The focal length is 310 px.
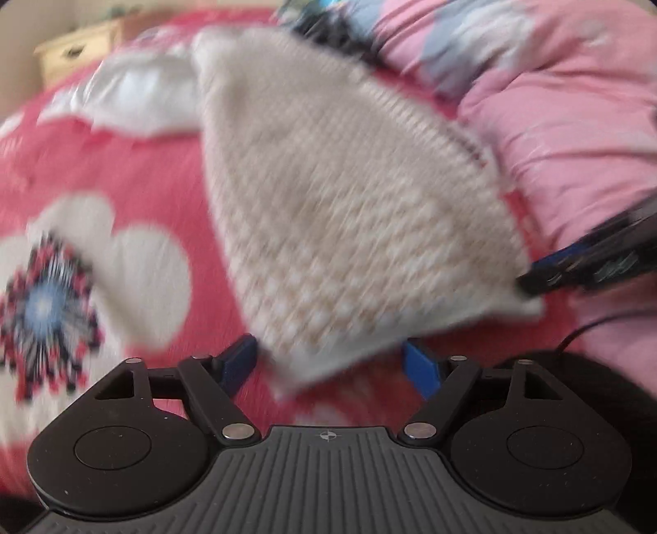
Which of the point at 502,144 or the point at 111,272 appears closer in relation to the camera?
the point at 111,272

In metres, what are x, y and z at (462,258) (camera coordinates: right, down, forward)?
(0.071, -0.006, 0.156)

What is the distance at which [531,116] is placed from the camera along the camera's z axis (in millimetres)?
257

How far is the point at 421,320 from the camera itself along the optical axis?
144mm

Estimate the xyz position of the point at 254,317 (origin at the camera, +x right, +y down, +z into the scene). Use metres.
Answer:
(-0.037, 0.023, 0.144)

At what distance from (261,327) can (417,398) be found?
9.0 centimetres

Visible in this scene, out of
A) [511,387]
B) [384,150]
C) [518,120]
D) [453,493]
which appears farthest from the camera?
[518,120]

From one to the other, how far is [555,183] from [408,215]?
18.0 centimetres

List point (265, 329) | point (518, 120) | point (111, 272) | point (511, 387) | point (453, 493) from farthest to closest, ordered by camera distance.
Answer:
point (518, 120)
point (111, 272)
point (265, 329)
point (511, 387)
point (453, 493)

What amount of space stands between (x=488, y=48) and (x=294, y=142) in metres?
0.317

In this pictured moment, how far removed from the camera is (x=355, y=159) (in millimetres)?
204

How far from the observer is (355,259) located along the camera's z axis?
0.506 feet

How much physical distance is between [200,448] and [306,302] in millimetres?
93

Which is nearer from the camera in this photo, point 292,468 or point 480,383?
point 292,468

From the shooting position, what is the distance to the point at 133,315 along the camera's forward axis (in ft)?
0.506

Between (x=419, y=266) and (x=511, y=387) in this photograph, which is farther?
(x=419, y=266)

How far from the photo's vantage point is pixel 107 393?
0.069 m

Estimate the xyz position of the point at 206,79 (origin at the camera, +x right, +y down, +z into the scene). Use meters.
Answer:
(-0.131, -0.201, 0.261)

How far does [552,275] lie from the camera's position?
6.25 inches

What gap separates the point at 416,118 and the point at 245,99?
0.545 ft

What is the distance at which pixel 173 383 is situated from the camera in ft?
0.272

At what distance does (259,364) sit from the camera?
0.138 metres

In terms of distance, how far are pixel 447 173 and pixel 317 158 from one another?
10.2 centimetres
